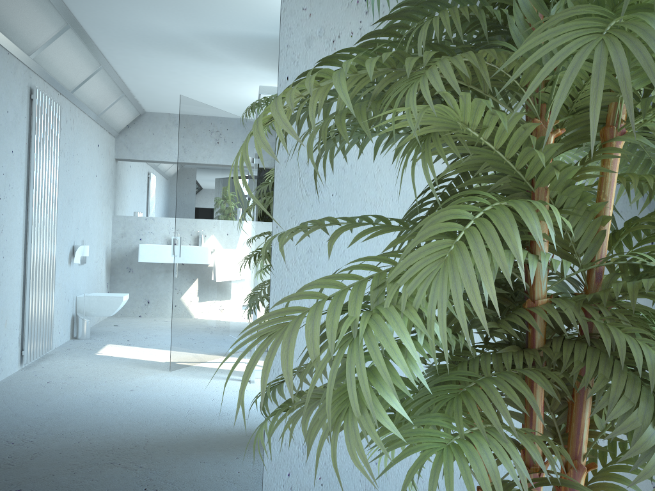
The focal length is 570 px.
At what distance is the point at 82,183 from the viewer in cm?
179

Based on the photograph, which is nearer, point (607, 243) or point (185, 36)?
point (607, 243)

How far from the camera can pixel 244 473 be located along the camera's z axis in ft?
6.17

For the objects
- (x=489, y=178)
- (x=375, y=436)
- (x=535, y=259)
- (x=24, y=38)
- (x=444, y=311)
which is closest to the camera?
(x=375, y=436)

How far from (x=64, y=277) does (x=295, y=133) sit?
1411mm

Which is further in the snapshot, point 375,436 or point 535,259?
point 535,259

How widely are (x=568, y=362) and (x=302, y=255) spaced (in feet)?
3.94

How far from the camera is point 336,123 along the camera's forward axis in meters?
0.77

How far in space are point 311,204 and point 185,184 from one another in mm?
414

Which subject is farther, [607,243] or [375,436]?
[607,243]

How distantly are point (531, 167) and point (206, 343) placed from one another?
1.34 m

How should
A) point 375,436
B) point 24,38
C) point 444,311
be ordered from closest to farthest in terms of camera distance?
point 375,436 < point 444,311 < point 24,38

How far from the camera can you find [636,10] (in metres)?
0.66

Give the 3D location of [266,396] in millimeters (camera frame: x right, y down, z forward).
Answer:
(-116, 287, 1075)

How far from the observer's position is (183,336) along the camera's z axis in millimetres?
1844

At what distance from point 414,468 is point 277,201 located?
1.32 m

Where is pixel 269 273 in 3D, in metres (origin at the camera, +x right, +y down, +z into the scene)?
(-0.19, 0.09, 1.88)

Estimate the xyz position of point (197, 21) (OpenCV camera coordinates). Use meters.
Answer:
(-0.42, -0.73, 1.84)

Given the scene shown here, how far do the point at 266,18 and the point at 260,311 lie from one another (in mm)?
966

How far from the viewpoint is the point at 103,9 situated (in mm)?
1793

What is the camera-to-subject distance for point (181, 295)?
6.04ft

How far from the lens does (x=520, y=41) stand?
81 centimetres

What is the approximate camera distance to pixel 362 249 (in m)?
1.91
